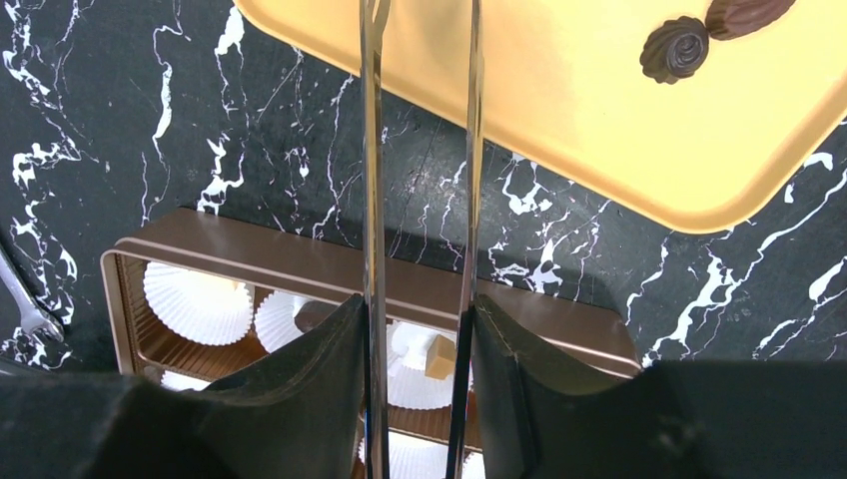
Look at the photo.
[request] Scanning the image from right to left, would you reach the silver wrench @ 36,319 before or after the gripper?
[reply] After.
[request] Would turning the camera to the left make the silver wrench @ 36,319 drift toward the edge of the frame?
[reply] No.
